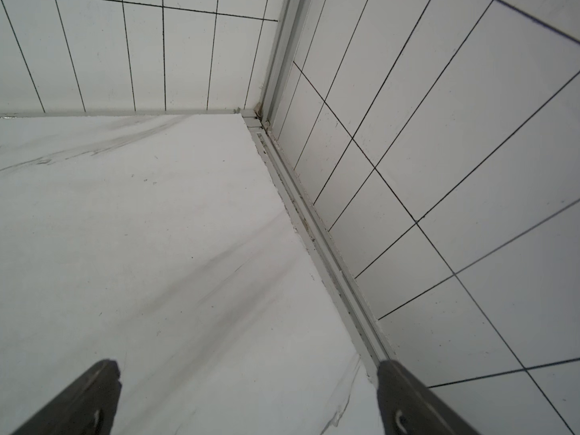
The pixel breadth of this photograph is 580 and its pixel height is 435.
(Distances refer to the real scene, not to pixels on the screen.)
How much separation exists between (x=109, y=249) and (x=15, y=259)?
0.282 feet

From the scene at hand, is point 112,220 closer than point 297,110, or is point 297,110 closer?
point 112,220

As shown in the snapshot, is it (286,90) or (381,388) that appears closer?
(381,388)

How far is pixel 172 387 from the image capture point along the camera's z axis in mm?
221

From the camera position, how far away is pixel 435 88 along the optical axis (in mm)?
287

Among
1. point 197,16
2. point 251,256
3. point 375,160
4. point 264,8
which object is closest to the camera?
point 251,256

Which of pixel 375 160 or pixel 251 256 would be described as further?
pixel 375 160

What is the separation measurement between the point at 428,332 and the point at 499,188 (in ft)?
0.534

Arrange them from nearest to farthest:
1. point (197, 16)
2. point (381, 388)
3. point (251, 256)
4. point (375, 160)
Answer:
point (381, 388)
point (251, 256)
point (375, 160)
point (197, 16)

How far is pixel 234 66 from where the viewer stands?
1.511ft

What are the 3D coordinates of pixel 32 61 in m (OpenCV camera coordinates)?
(-0.356, -0.202, 0.320)

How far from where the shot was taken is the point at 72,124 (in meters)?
0.348

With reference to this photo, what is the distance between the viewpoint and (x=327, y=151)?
430 millimetres

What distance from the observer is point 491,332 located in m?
0.277

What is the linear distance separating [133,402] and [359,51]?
428mm

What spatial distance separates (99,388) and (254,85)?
1.683 ft

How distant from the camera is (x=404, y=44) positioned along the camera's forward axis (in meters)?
0.306

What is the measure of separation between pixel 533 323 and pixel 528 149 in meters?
0.129

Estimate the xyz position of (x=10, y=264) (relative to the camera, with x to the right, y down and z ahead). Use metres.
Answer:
(-0.278, 0.043, 0.225)

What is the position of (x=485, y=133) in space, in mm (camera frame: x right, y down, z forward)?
(162, -66, 259)

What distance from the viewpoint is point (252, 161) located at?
43.0 cm

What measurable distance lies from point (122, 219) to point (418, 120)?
0.345 meters

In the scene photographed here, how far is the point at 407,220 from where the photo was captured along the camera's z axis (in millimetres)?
333
